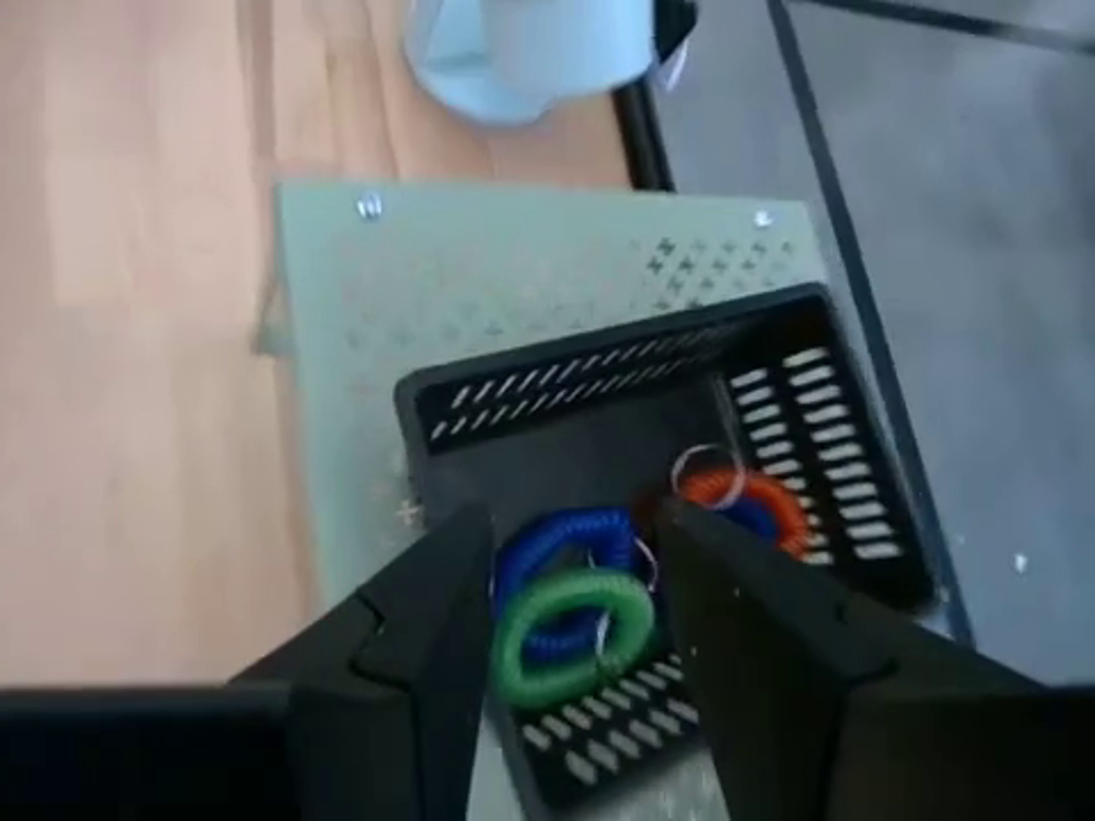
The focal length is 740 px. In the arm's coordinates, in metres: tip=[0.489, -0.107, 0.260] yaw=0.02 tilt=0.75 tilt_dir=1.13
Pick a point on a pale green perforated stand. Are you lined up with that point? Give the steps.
Pale green perforated stand: at (361, 391)
Going straight down, the gripper lands at: (318, 600)
Offset right in the image ≈ -0.014 m, ignoring height (the point only appears right of the landing spot because of the viewpoint)
Offset up in the image ≈ 0.057 m
Image right, in the arm's axes = (cos(yaw), sin(yaw)) = (cos(0.02), sin(0.02)) = (1.000, 0.020)
Image up, in the arm's axes = (-sin(yaw), cos(yaw)) = (-0.020, 1.000)
Move = offset right × image right + offset up × image up = -0.014 × (1.000, 0.020) + 0.057 × (-0.020, 1.000) = (-0.015, 0.057) m
New position = tip + move = (0.489, -0.107) + (-0.015, 0.057) = (0.474, -0.050) m
Length of the move = √((-0.015)² + 0.057²) = 0.059 m
Lined up (within 0.02 m)? 0.059 ≥ 0.02, so no
